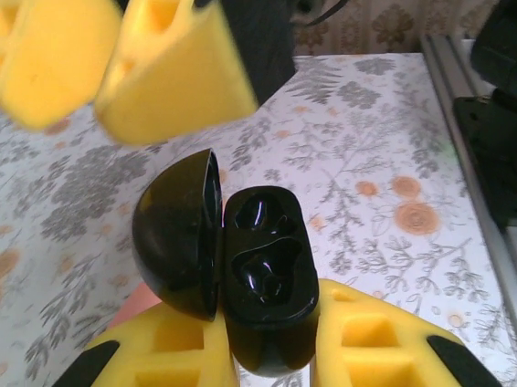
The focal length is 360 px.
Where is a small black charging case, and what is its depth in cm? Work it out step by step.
Location: (247, 267)
Edge pixels: (150, 183), (317, 320)
Apparent size = sqrt((317 - 150)^2 + (320 - 183)^2) = 216 px
Real size: about 4.5 cm
Depth = focal length * real size / apparent size = 360 * 4.5 / 216 = 7.5 cm
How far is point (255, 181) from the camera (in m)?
0.387
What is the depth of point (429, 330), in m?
0.063
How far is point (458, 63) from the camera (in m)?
0.523
